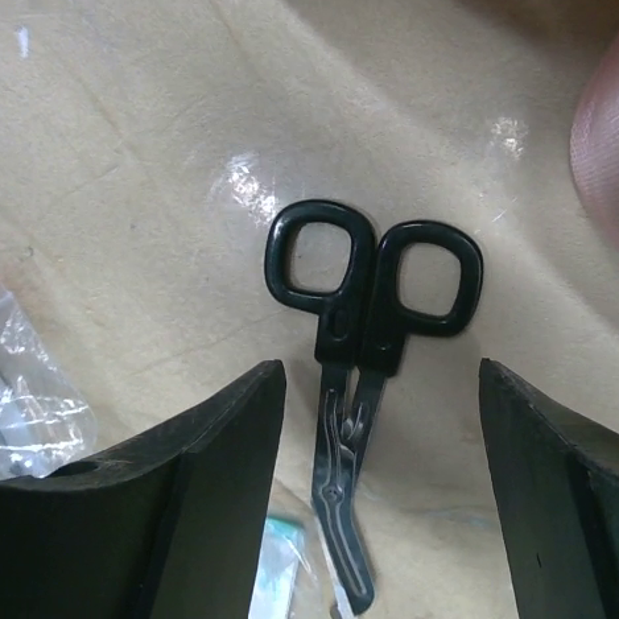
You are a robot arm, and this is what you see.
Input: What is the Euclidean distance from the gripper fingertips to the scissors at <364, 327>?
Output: ~1.5 cm.
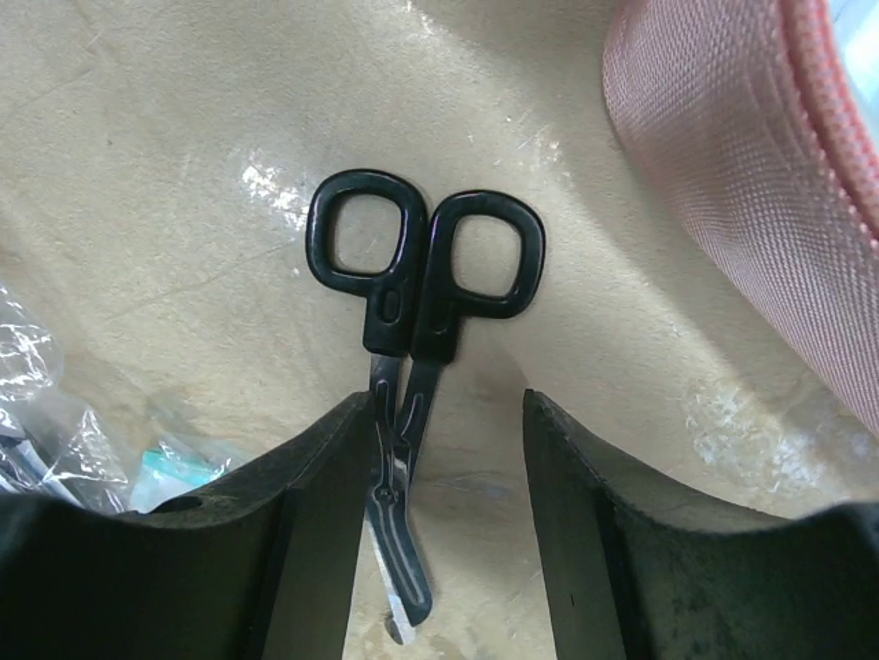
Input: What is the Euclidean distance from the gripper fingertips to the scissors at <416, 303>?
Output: ~2.9 cm.
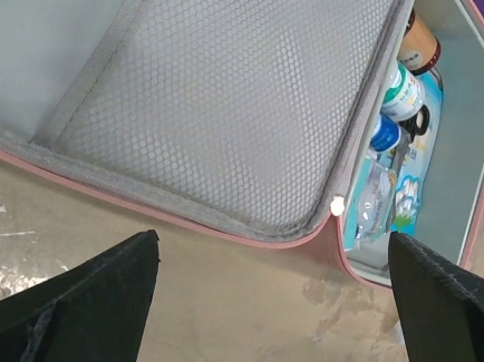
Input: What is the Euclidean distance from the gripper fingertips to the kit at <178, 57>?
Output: ~12.1 cm.
